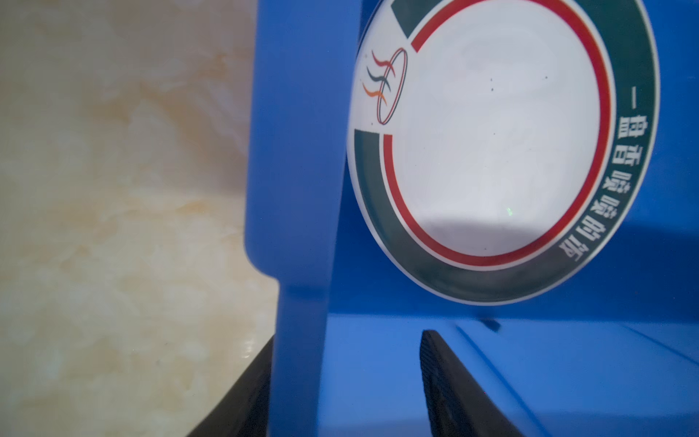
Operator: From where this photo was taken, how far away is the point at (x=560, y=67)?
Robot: 5.3 in
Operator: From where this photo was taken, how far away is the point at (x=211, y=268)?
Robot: 5.8 in
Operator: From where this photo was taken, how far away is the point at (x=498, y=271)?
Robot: 5.9 in
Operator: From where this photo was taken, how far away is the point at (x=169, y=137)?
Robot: 5.2 in
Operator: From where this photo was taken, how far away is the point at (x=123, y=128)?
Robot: 5.0 in
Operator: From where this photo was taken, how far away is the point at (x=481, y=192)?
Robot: 5.6 in
